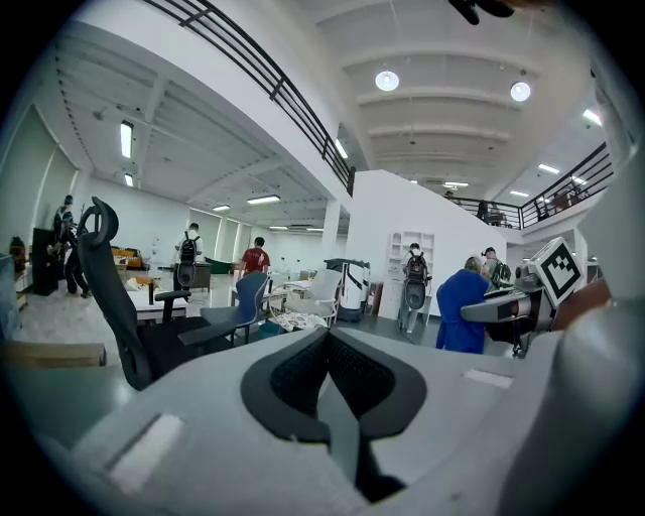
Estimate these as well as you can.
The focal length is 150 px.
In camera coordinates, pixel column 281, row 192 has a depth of 148.8 inches.
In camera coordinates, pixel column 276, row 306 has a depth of 88.2 inches.
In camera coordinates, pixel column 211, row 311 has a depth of 43.2 inches.
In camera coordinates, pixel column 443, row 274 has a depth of 112.2 inches.
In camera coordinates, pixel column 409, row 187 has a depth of 134.0 inches.
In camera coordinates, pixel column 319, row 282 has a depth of 78.8 inches.
